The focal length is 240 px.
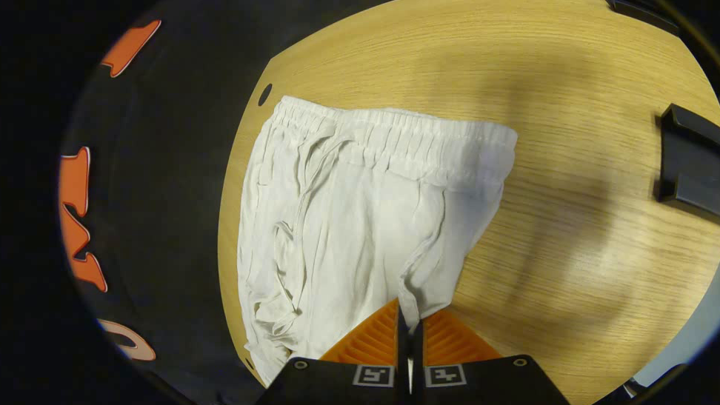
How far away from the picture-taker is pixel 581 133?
0.251ft

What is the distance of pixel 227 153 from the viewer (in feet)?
1.75

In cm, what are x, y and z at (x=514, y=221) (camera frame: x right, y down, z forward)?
(7.8, 1.1, 10.2)

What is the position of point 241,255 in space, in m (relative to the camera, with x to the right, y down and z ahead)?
(-0.200, 0.096, 0.352)

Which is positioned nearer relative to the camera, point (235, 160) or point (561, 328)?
point (561, 328)

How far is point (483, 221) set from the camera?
0.11 metres

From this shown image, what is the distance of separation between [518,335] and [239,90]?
0.70 m

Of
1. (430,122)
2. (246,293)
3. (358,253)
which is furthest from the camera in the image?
(246,293)

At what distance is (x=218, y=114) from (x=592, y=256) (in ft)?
2.21

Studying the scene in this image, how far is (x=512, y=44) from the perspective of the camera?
0.10 meters

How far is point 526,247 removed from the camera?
0.316ft

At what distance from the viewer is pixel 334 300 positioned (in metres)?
0.18

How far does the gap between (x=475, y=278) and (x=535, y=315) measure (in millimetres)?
44

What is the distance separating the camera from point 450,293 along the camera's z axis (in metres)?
0.12

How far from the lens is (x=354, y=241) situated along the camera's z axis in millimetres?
169

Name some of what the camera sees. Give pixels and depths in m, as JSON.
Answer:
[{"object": "table", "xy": [583, 223], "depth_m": 0.075}, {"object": "trousers", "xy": [352, 223], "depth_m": 0.172}, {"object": "gathered elastic waist", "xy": [398, 138], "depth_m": 0.151}]

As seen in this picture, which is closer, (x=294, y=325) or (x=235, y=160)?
(x=294, y=325)

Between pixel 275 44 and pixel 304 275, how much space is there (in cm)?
65.3
